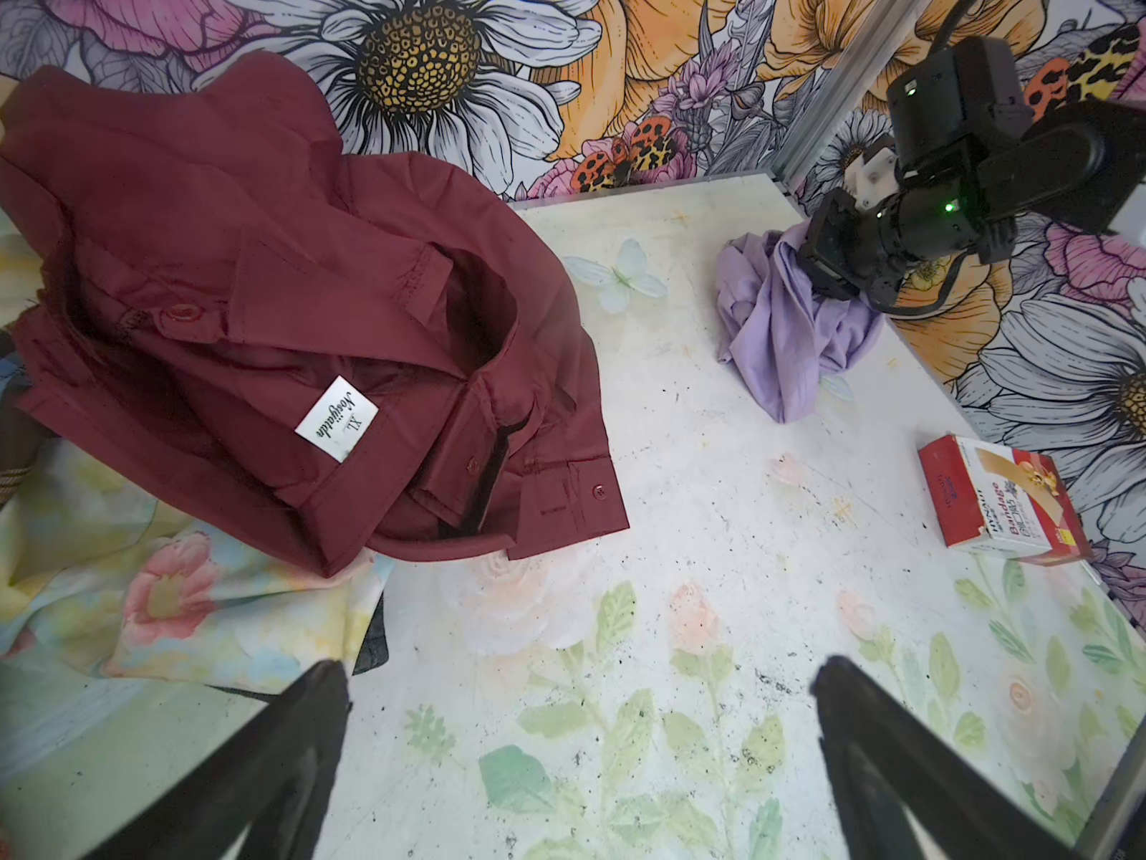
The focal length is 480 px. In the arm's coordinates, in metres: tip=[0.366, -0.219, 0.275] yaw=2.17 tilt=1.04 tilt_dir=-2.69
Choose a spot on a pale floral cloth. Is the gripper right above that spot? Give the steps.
Pale floral cloth: at (101, 581)
Where the gripper would land: (476, 723)
Gap right in the image ≈ -0.174 m
Gap up in the image ≈ 0.047 m
Image right, in the arm's axes = (cos(yaw), sin(yaw)) = (cos(2.17), sin(2.17)) = (-0.564, 0.826)
Image up, in the arm's axes = (-sin(yaw), cos(yaw)) = (-0.826, -0.564)
Move = gap right * image right + gap up * image up = -0.174 * (-0.564, 0.826) + 0.047 * (-0.826, -0.564) = (0.059, -0.170) m
Goal = tip + move = (0.366, -0.219) + (0.059, -0.170) = (0.425, -0.389) m
Distance to move = sqrt(0.059^2 + (-0.170)^2) = 0.180 m
Lined up (within 0.02 m)? 0.180 >= 0.02, so no
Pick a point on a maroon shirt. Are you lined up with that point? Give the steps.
Maroon shirt: at (249, 298)
Where the gripper would land: (476, 723)
Gap right in the image ≈ -0.128 m
Gap up in the image ≈ 0.146 m
Image right, in the arm's axes = (cos(yaw), sin(yaw)) = (cos(2.17), sin(2.17)) = (-0.564, 0.826)
Image up, in the arm's axes = (-sin(yaw), cos(yaw)) = (-0.826, -0.564)
Move = gap right * image right + gap up * image up = -0.128 * (-0.564, 0.826) + 0.146 * (-0.826, -0.564) = (-0.048, -0.188) m
Goal = tip + move = (0.366, -0.219) + (-0.048, -0.188) = (0.318, -0.407) m
Distance to move = sqrt((-0.048)^2 + (-0.188)^2) = 0.194 m
Lined up (within 0.02 m)? 0.194 >= 0.02, so no
